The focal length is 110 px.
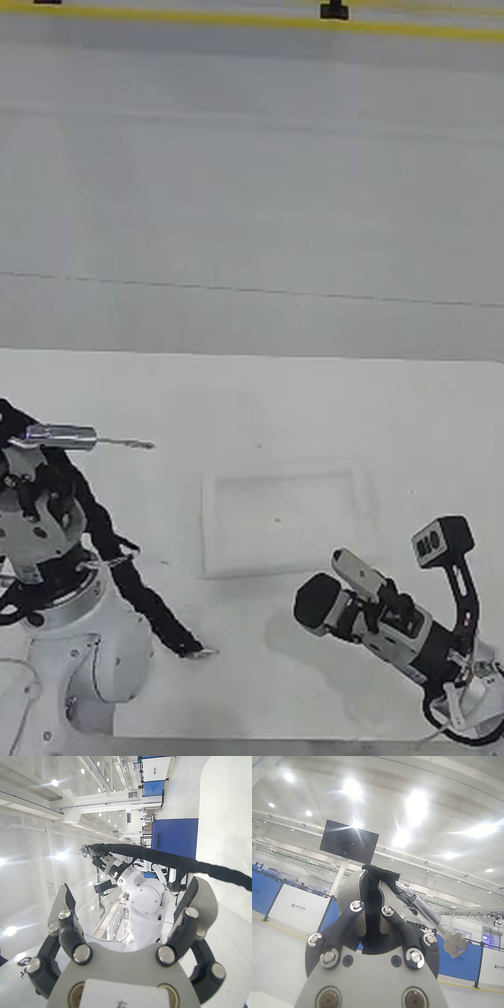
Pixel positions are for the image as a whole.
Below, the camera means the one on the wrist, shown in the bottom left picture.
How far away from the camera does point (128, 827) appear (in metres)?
6.330

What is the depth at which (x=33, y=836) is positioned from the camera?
2.891 metres

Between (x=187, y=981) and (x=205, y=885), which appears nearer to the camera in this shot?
(x=187, y=981)

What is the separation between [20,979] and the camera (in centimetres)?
22.5

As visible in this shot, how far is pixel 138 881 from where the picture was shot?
0.305 m

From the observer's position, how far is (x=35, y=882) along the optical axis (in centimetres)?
299.7

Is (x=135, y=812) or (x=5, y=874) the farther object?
(x=135, y=812)

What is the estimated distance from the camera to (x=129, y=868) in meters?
0.321

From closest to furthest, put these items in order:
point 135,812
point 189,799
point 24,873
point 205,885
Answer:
point 205,885 → point 189,799 → point 24,873 → point 135,812

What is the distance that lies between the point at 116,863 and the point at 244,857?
35.2cm

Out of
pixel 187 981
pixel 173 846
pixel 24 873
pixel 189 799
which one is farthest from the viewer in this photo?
pixel 24 873

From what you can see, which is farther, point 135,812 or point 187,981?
point 135,812

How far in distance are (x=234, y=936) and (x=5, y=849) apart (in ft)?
12.636

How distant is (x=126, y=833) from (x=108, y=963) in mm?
6910

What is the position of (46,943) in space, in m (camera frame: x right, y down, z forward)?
(-0.054, 0.042, 0.073)

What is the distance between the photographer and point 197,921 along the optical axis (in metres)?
0.075

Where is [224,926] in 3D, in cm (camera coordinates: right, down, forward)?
(31.5, 14.2, 37.0)

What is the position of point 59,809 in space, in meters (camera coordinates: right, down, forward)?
(-2.401, -2.646, 3.817)

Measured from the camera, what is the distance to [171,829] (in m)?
1.156

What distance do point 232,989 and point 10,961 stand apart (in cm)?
57.7

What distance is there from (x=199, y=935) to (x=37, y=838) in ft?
13.403

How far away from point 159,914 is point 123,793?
544.7cm

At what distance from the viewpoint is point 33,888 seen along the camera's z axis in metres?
2.977
